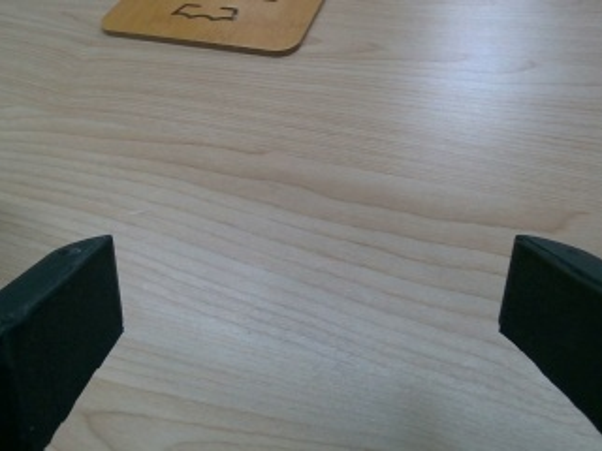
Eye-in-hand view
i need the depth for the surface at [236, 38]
Around 24.4 cm.
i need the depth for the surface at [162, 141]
Around 20.4 cm.
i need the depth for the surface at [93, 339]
Around 7.6 cm.
